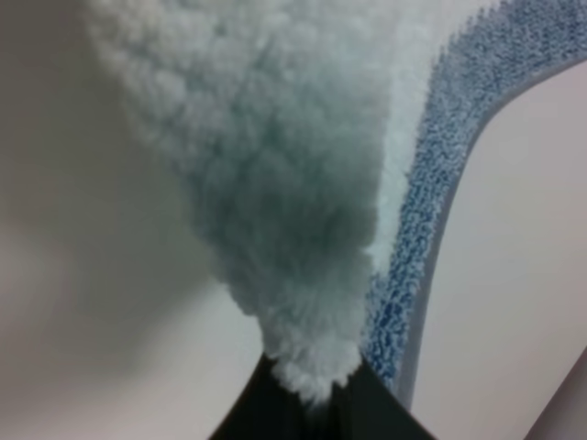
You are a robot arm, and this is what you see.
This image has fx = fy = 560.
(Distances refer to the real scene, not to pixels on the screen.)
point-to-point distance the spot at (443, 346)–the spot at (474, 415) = 10cm
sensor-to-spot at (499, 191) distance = 28cm
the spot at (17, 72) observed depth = 17cm
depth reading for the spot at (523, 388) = 41cm
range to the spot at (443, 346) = 34cm
